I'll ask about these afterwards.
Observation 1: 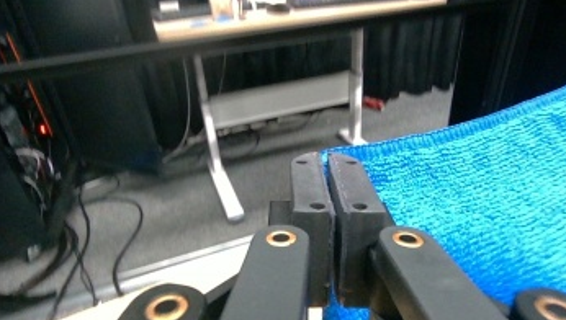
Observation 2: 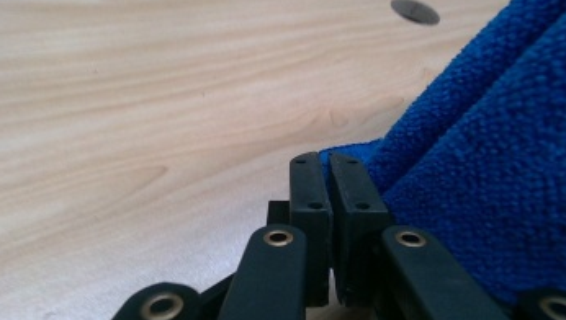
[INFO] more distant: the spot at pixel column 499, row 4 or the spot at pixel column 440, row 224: The spot at pixel column 499, row 4.
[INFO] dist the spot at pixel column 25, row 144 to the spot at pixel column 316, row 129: 0.15 m.
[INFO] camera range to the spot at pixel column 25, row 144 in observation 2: 0.17 m.
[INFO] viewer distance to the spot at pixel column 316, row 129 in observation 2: 0.21 m.
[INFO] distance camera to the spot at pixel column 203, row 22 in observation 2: 0.26 m.
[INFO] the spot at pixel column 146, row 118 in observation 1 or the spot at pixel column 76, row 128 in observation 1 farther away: The spot at pixel column 76, row 128 in observation 1.
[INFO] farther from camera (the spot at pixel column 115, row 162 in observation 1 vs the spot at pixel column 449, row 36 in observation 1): The spot at pixel column 449, row 36 in observation 1.
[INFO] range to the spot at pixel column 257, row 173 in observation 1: 1.70 m.
